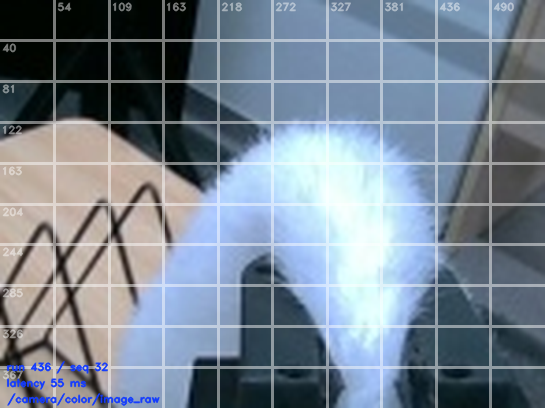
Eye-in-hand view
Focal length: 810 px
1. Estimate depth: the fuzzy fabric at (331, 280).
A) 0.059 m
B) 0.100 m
B
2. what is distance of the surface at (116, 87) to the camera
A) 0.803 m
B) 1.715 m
B
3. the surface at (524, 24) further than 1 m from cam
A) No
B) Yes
B
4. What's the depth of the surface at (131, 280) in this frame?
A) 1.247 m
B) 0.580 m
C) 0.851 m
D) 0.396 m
B
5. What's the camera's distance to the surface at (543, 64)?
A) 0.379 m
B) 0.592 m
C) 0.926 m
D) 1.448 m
D
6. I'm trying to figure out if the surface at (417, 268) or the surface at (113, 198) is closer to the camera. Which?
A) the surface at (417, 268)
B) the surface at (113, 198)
A
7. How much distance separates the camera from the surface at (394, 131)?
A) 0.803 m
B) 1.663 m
B
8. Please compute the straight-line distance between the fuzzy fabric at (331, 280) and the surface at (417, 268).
0.013 m
